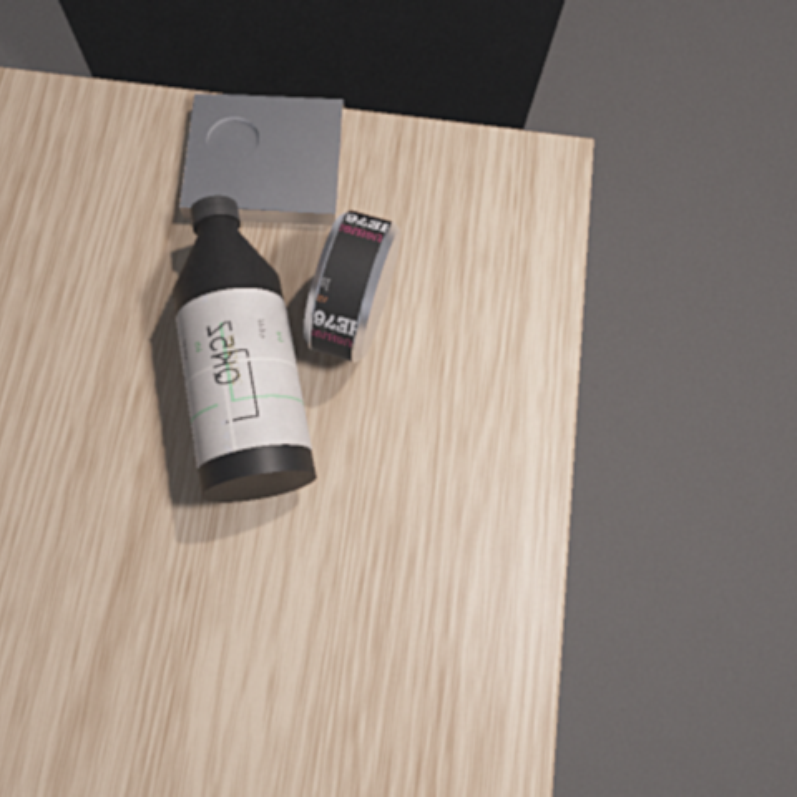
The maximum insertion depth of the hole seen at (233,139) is 3 mm.
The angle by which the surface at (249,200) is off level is 1°.
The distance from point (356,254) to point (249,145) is 156 mm.
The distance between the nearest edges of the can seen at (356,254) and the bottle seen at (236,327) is 8 mm.
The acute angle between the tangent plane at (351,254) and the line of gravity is 88°.
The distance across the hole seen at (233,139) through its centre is 35 mm.
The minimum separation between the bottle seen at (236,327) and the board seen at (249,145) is 10 mm.
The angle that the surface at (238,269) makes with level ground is 18°.
